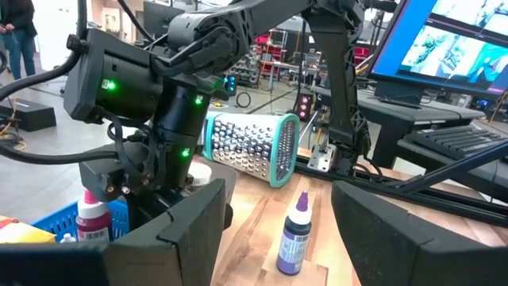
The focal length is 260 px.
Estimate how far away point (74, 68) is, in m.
0.22
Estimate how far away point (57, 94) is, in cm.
370.4
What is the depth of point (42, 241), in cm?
18.9
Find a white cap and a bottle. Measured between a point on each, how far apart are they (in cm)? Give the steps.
White cap: at (200, 171), depth ≈ 35.2 cm
Bottle: at (297, 225), depth ≈ 31.9 cm
Gap across the image ≈ 14.2 cm
Depth gap = 35.2 − 31.9 = 3.3 cm
Total distance = √(gap across the image² + depth gap²) = √(14.2² + 3.3²) = 14.6 cm
